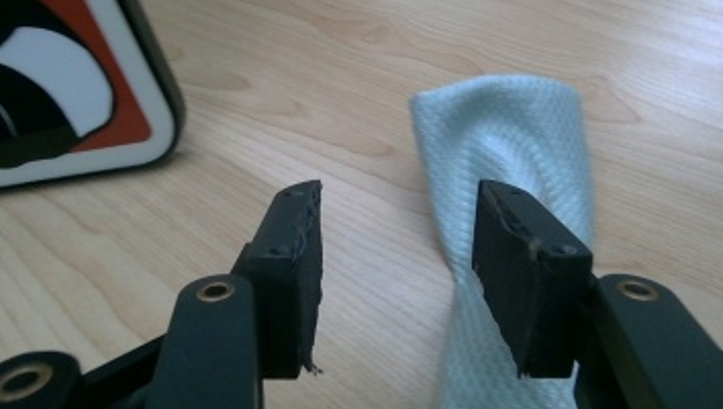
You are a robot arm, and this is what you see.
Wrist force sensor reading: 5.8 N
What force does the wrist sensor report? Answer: The reading is 5.8 N.
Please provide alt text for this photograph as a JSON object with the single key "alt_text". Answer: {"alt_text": "A black robotic gripper above a wood-grain surface with a light-blue cloth and a partly visible red, white and black object."}
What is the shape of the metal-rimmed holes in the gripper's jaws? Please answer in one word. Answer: Round
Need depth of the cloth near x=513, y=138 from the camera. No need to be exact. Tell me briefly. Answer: The depth is 15 cm.
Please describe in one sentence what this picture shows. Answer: The picture shows the two black jaws of a gripper over a light wood-grain surface, with a textured light-blue cloth on the right and part of a red, black and white object with a rounded corner at the upper left.
